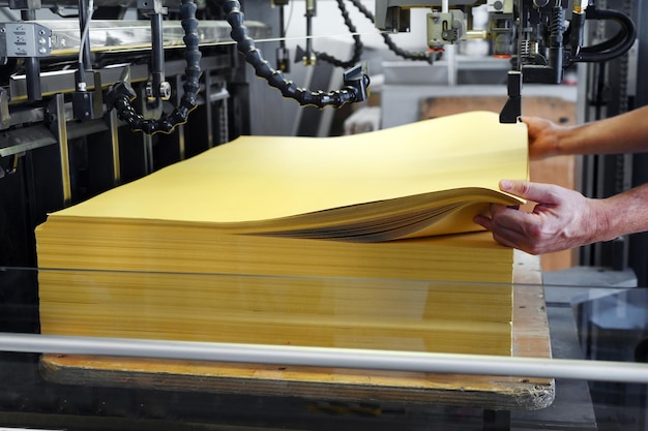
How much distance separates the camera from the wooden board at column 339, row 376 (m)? Looks like 1.9m.
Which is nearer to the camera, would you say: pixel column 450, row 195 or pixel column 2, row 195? It looks like pixel column 450, row 195 is nearer.
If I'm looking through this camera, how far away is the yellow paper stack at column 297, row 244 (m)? Maybe 2.0m.
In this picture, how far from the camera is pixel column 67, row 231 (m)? About 2.1m from the camera.
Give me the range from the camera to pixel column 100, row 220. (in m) The depth is 2.0m.
